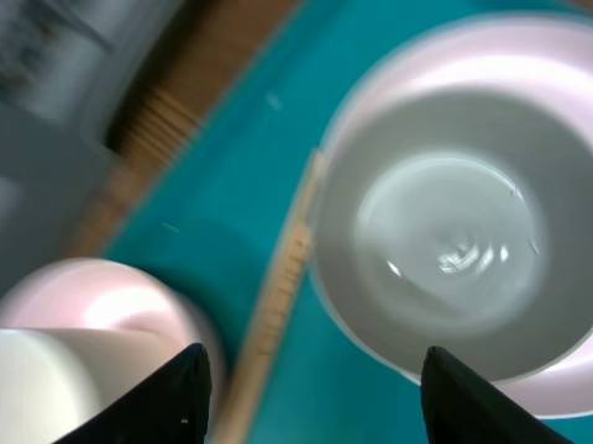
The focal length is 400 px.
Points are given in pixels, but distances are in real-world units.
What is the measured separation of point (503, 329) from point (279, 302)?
0.361ft

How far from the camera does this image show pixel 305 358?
214mm

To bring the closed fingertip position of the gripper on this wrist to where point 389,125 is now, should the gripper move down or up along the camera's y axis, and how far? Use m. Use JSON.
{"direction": "up", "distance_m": 0.080}

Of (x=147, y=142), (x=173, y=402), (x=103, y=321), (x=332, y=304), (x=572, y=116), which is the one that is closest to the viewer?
(x=173, y=402)

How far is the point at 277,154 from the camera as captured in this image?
236mm

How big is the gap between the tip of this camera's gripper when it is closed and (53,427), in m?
0.113

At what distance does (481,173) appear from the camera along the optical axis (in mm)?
202

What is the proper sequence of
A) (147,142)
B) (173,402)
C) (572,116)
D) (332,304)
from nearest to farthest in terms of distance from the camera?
(173,402), (332,304), (572,116), (147,142)

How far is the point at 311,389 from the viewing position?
0.210 m

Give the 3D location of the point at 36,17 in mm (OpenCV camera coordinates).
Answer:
(-119, -94, 187)

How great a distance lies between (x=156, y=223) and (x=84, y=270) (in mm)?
49

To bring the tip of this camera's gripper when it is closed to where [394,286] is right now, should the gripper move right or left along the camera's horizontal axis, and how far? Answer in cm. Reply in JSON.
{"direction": "right", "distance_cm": 4.6}

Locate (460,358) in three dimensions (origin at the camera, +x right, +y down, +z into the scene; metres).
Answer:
(0.074, 0.061, 0.176)

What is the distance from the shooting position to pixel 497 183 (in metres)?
0.200

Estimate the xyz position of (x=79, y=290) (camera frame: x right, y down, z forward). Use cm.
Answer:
(-11.6, 3.7, 21.9)

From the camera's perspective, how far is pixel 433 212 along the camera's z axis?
0.205m

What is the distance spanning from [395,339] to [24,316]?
0.189 meters

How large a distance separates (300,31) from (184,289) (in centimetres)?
16.7

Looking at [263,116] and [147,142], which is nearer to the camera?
[263,116]

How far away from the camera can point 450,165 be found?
20.6cm

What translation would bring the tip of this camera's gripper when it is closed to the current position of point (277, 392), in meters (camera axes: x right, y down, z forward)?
(-0.014, 0.057, 0.120)

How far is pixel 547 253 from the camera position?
181mm

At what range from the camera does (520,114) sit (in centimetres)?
16.5

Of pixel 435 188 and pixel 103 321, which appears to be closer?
pixel 435 188

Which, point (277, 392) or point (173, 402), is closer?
point (173, 402)

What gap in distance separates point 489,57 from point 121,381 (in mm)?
232

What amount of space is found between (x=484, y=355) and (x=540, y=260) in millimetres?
55
